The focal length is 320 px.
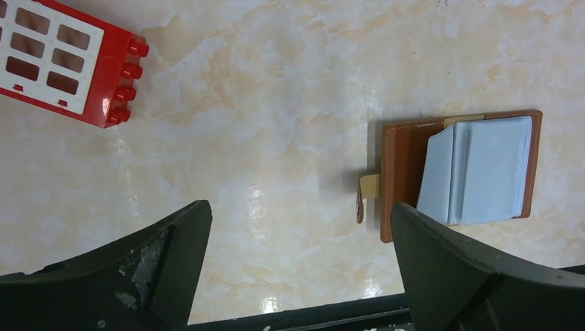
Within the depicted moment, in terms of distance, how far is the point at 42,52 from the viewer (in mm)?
192

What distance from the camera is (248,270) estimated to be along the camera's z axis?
0.285 metres

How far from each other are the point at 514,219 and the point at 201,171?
30.4 cm

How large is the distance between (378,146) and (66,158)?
9.64 inches

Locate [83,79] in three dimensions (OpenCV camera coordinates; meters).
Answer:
(-0.129, -0.053, 0.198)

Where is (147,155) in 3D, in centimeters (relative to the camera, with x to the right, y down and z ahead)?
(-11.2, -0.7, 24.8)

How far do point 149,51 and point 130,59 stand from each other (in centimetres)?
2.2

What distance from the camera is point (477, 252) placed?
8.5 cm

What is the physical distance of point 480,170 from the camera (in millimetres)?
281

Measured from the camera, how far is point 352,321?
0.320m

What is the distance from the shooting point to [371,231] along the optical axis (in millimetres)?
293

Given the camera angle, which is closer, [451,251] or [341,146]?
[451,251]

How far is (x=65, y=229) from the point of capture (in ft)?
0.830

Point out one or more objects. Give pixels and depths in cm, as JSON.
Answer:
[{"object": "holder", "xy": [460, 173], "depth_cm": 28.1}, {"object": "red keypad-like block", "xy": [53, 55], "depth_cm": 19.3}]

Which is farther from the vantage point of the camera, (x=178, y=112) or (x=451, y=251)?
(x=178, y=112)

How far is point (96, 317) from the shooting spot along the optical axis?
68 mm

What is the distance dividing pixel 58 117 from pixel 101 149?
36mm

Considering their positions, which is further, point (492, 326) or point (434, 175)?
point (434, 175)
